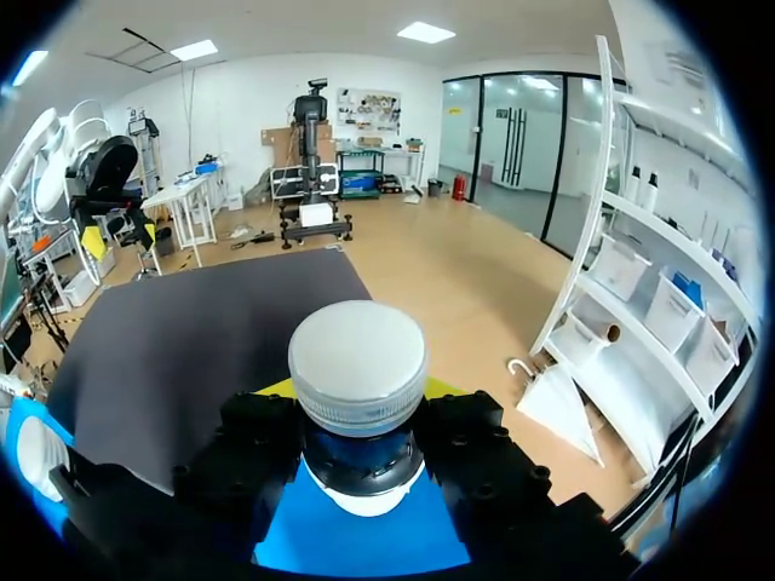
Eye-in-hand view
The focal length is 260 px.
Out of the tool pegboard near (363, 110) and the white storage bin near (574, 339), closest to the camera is the white storage bin.
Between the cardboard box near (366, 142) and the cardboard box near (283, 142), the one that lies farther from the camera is the cardboard box near (366, 142).
